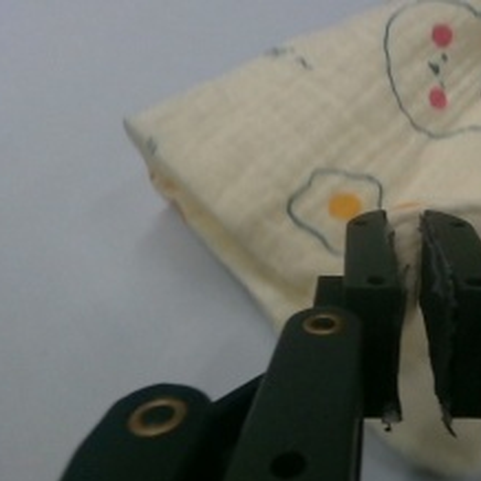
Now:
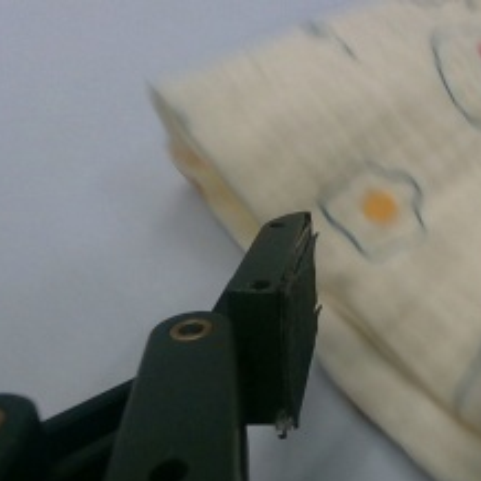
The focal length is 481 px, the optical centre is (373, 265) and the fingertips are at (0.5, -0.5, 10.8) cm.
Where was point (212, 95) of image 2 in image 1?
[182, 119]
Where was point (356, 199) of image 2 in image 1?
[321, 201]
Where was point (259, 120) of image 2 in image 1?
[223, 140]
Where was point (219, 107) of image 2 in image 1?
[188, 129]
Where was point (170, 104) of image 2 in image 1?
[142, 129]
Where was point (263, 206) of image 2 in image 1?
[233, 218]
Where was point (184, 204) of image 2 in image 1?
[164, 224]
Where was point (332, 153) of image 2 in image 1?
[294, 163]
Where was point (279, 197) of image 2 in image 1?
[247, 208]
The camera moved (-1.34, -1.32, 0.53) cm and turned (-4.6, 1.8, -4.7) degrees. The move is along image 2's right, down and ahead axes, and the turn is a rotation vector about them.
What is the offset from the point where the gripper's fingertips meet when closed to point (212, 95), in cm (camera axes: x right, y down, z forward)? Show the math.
In image 1: (182, 119)
Lens distortion: small
With the camera's turn undone = (182, 119) rotated by (4.6, -1.8, 4.7) degrees = (173, 57)
Parallax in x = 173 − 212 = -39 px
Pixels from centre = 173 − 373 = -200 px
Depth = (focal length × move right − pixels from centre × move ahead) / parallax = (481 × (-1.34) − (-200) × 0.53) / (-39) = (-644.54 − (-106)) / (-39) = -538.54 / (-39) = 13.8 cm
Right of the camera = (x − centre x) × depth / focal length = (212 − 373) × 13.8 / 481 = -4.6 cm
Down from the camera = (y − centre y) × depth / focal length = (95 − 265) × 13.8 / 481 = -4.9 cm
From the fingertips = (right, down, depth) − fingertips = (-4.6, -4.9, 13.8) − (0.5, -0.5, 10.8) = (-5.1, -4.4, 3.0) cm
Would closing now pinch that exact spot? no
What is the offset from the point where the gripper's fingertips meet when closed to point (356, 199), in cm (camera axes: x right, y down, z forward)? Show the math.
In image 1: (321, 201)
Lens distortion: small
With the camera's turn undone = (321, 201) rotated by (4.6, -1.8, 4.7) degrees = (312, 156)
Parallax in x = 312 − 356 = -44 px
Pixels from centre = 312 − 373 = -61 px
Depth = (focal length × move right − pixels from centre × move ahead) / parallax = (481 × (-1.34) − (-61) × 0.53) / (-44) = (-644.54 − (-32.33)) / (-44) = -612.21 / (-44) = 13.9 cm
Right of the camera = (x − centre x) × depth / focal length = (356 − 373) × 13.9 / 481 = -0.5 cm
Down from the camera = (y − centre y) × depth / focal length = (199 − 265) × 13.9 / 481 = -1.9 cm
From the fingertips = (right, down, depth) − fingertips = (-0.5, -1.9, 13.9) − (0.5, -0.5, 10.8) = (-1.0, -1.4, 3.1) cm
Would closing now pinch that exact spot? no
